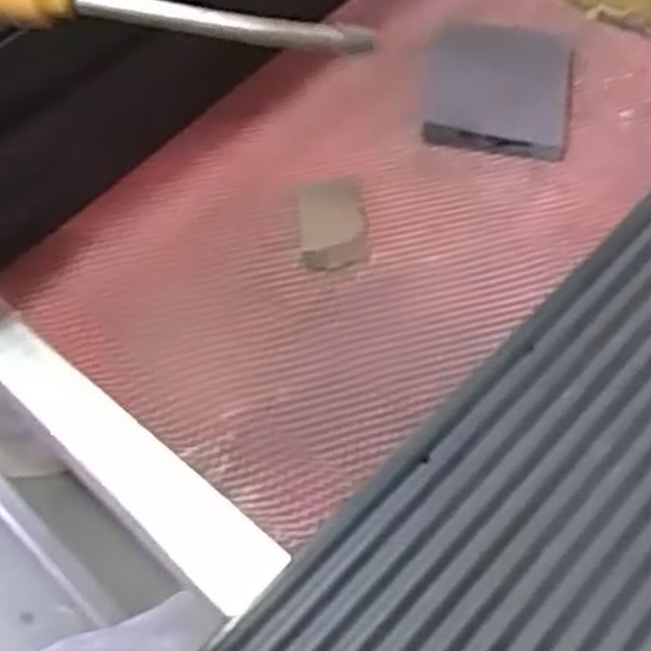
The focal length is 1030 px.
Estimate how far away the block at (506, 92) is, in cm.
73.7
